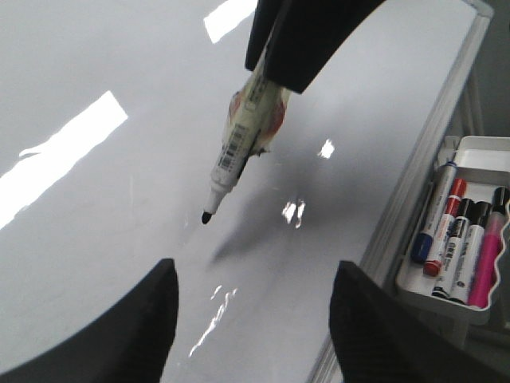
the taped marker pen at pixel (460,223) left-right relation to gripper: right
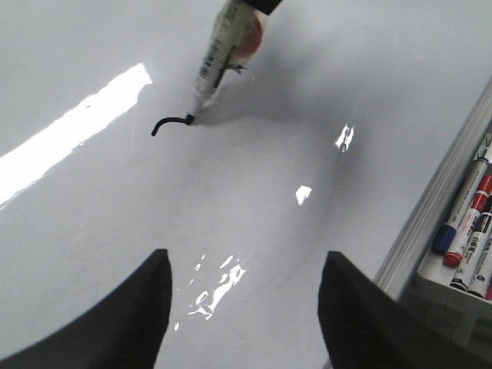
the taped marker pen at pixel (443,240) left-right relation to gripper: right
